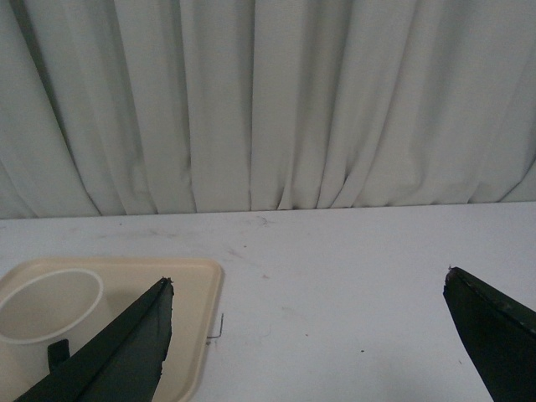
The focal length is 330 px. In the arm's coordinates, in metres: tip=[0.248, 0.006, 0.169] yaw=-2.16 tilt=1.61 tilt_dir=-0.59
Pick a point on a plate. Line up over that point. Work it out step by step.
Plate: at (197, 336)
Going straight down, the gripper lands: below the picture
Error right in the picture ≈ -0.096 m
Error up in the picture ≈ 0.194 m
Picture right, in the arm's axes = (cos(yaw), sin(yaw)) = (cos(-2.16), sin(-2.16)) = (-0.556, -0.831)
Picture up, in the arm's axes = (-sin(yaw), cos(yaw)) = (0.831, -0.556)
Move = error right × picture right + error up × picture up = -0.096 × (-0.556, -0.831) + 0.194 × (0.831, -0.556) = (0.215, -0.028) m
Goal = tip + move = (0.248, 0.006) + (0.215, -0.028) = (0.463, -0.022) m
Length of the move = √(0.215² + (-0.028)²) = 0.217 m
Lined up already (within 0.02 m)? 0.217 ≥ 0.02, so no
